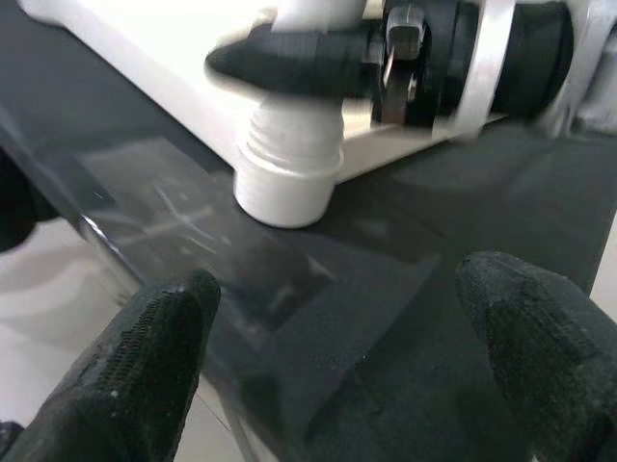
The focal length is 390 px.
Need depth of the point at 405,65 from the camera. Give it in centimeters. 13.1 cm
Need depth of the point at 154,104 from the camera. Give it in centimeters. 27.3 cm
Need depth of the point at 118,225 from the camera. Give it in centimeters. 18.9 cm
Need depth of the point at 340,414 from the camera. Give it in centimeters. 14.5 cm
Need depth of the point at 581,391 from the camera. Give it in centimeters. 5.9 cm
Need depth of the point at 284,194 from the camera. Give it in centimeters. 19.4 cm
